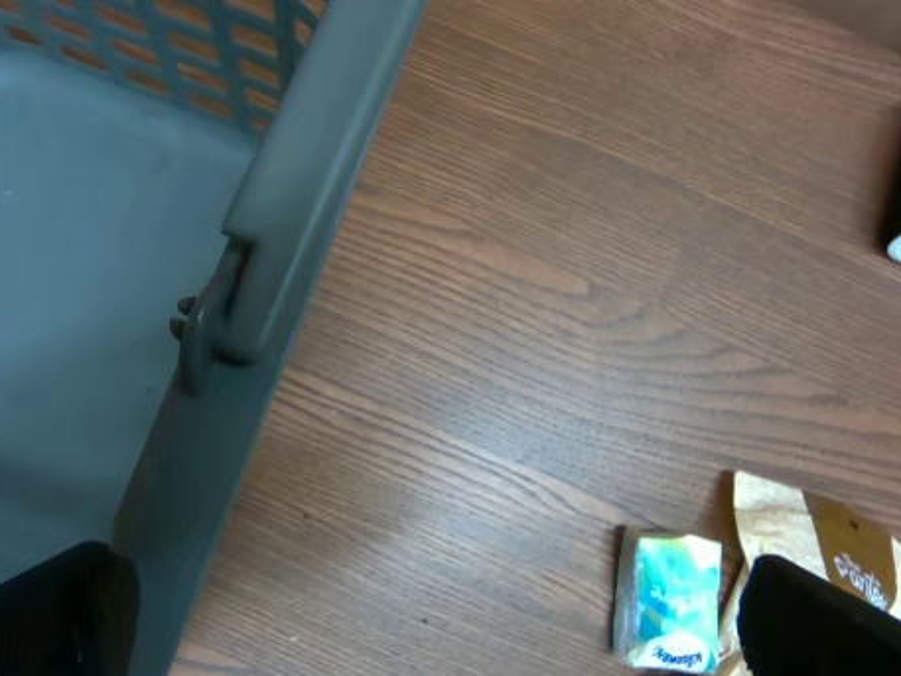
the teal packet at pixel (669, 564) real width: 2.1 in
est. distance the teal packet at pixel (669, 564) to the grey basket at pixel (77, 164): 15.5 in
